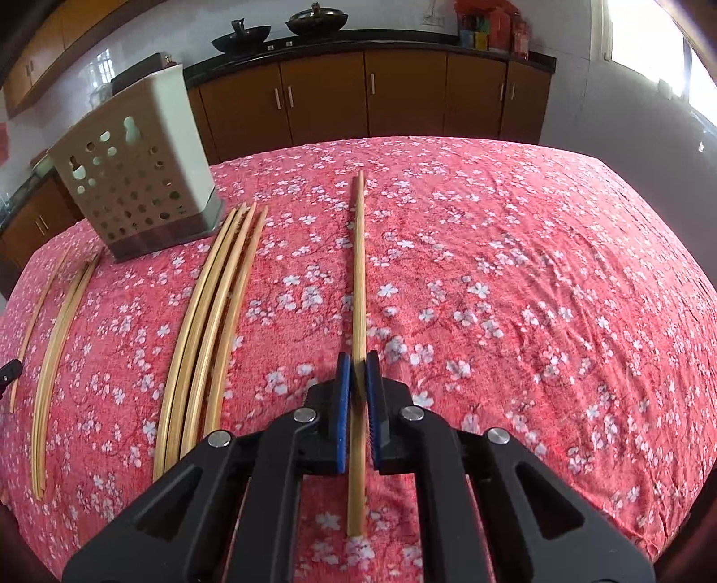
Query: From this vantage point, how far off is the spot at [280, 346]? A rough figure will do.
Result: ~14 cm.
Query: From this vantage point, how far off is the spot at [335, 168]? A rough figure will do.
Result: ~26 cm.
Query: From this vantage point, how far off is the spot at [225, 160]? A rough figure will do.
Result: ~114 cm.
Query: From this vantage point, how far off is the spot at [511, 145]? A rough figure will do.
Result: ~32 cm.
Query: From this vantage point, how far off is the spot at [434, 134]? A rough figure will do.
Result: ~126 cm.
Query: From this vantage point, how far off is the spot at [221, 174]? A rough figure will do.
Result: ~27 cm.
